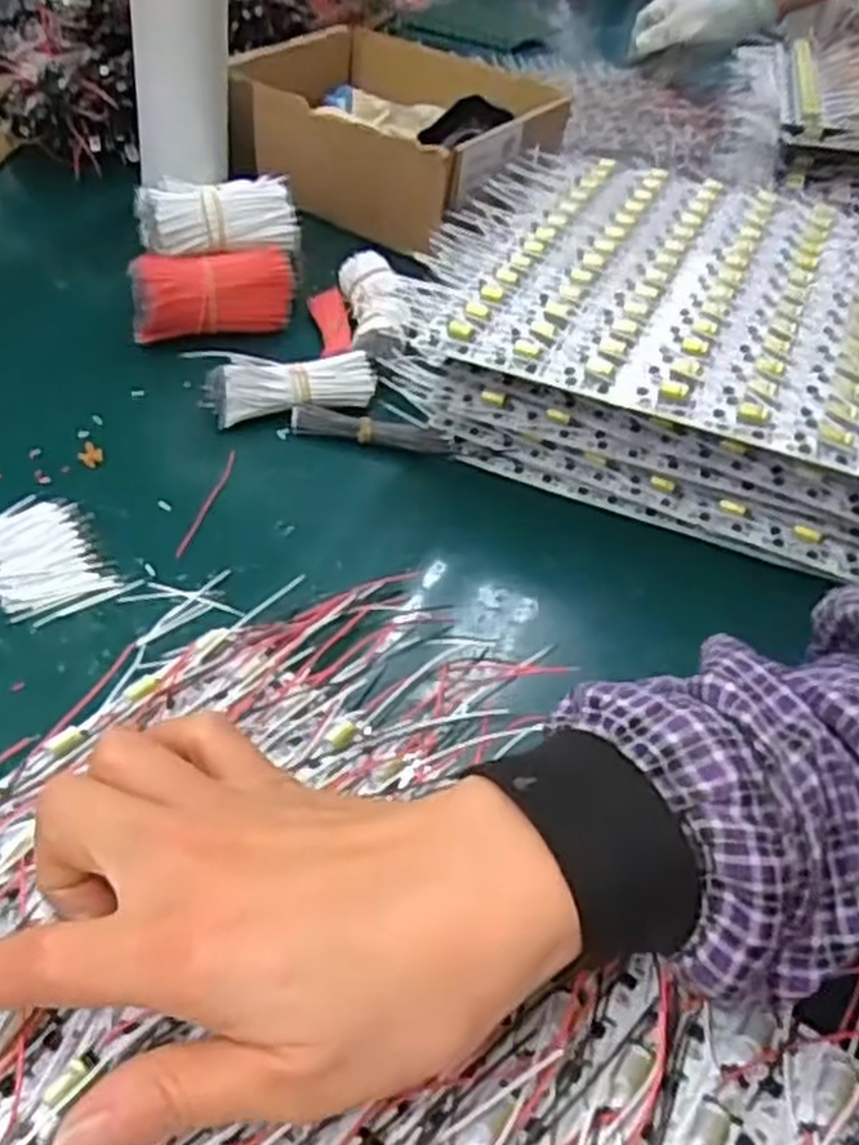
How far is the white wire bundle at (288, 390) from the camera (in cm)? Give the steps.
Endpoints: (206, 390), (377, 387)
Actual size ≈ 9.4 cm
Size in pixels = √((377 - 206)² + (390 - 387)²) = 171 px
Focal length ≈ 940 px
Depth = focal length · actual size / size in pixels = 940 · 9.4 / 171 = 51.7 cm
